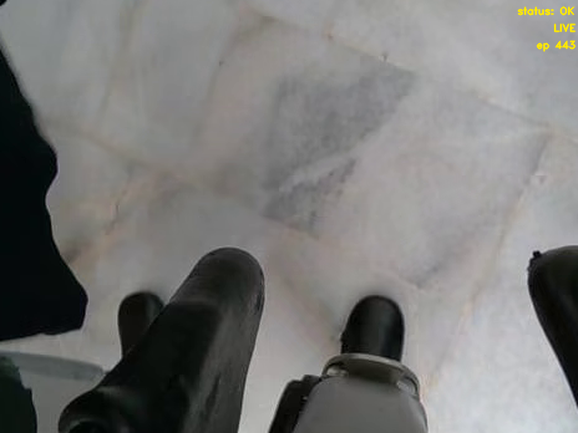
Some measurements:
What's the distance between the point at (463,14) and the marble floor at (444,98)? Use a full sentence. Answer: The segment joining the point at (463,14) and the marble floor at (444,98) has a length of 109 mm.
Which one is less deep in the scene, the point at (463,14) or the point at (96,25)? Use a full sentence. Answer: Of the point at (96,25) and the point at (463,14), the one nearer the lens is the point at (463,14).
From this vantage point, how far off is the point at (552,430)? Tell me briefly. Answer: The point at (552,430) sits 569 mm from the camera.
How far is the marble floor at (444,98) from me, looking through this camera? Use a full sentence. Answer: The estimated depth of the marble floor at (444,98) from the camera is 625 mm.
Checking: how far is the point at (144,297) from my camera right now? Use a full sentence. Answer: The z-distance from the camera to the point at (144,297) is 673 mm.
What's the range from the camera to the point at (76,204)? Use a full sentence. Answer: The estimated depth of the point at (76,204) from the camera is 723 mm.
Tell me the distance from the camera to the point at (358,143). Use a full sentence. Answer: In this image, the depth of the point at (358,143) is roughly 644 mm.
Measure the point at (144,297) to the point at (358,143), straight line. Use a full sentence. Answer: The segment joining the point at (144,297) and the point at (358,143) has a length of 347 mm.
